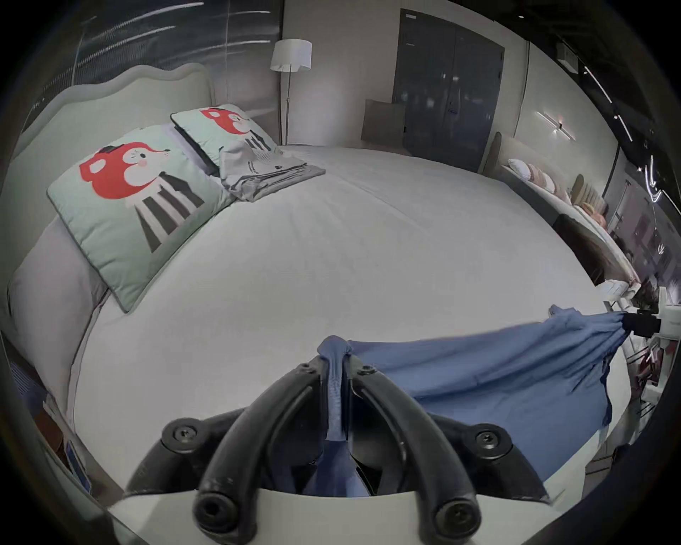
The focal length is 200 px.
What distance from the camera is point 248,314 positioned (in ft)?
0.876

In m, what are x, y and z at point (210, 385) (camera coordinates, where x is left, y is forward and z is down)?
(0.162, 0.190, 0.141)

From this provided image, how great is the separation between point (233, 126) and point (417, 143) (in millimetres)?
2394

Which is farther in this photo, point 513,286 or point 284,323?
point 513,286

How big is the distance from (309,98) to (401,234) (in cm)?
247.3

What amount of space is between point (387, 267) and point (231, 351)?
0.915 ft

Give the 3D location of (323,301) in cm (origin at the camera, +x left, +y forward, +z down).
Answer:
(2.5, 29.2, 4.3)

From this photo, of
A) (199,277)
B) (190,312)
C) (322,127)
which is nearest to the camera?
(190,312)

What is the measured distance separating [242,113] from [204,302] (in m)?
0.886

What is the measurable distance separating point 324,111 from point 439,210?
2292 millimetres

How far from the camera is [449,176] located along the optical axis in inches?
32.36

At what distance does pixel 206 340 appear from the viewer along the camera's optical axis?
231 millimetres

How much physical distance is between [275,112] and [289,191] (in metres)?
2.129

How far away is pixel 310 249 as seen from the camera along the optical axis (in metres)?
0.369

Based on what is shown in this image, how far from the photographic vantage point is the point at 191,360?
0.678 feet

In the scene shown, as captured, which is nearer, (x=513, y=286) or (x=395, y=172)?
(x=513, y=286)

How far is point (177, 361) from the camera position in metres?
0.201

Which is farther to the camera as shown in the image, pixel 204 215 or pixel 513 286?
pixel 204 215

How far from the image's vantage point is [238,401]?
7.26 inches

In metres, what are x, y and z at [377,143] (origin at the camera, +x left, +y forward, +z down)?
(-0.322, 1.529, -1.137)

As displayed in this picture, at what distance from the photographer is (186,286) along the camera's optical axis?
0.290 meters

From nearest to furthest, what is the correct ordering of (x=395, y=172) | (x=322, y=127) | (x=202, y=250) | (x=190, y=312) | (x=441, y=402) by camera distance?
1. (x=441, y=402)
2. (x=190, y=312)
3. (x=202, y=250)
4. (x=395, y=172)
5. (x=322, y=127)

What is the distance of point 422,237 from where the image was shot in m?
0.419
